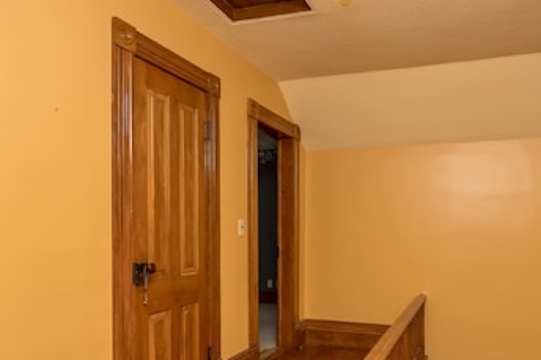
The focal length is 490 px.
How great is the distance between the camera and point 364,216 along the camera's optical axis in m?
4.81

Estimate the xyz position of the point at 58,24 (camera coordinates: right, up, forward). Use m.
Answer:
(-0.87, 0.63, 2.21)

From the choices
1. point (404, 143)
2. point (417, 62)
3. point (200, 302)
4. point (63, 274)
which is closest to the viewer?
point (63, 274)

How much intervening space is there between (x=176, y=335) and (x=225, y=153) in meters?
1.29

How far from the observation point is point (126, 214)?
8.08 feet

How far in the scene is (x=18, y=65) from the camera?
6.56ft

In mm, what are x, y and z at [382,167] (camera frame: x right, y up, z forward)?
(1105, 111, 4787)

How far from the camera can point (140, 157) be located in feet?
8.65

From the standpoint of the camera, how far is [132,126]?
8.42ft

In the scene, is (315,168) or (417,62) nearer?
(417,62)

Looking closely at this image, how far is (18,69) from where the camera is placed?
200cm

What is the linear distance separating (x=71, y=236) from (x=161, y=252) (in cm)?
66

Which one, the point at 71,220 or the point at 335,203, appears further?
the point at 335,203

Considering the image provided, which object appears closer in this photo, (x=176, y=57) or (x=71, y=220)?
(x=71, y=220)

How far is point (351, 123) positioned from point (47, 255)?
10.4 ft

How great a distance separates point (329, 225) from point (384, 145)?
37.6 inches

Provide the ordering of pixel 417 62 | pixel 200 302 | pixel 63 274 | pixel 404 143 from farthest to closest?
pixel 404 143
pixel 417 62
pixel 200 302
pixel 63 274

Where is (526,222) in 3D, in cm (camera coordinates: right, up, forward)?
(227, -38, 419)

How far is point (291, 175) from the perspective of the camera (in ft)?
15.6

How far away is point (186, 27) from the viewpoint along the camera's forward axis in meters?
3.12

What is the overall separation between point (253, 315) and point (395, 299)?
1601 mm

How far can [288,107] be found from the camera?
464 centimetres

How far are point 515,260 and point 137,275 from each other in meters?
3.32
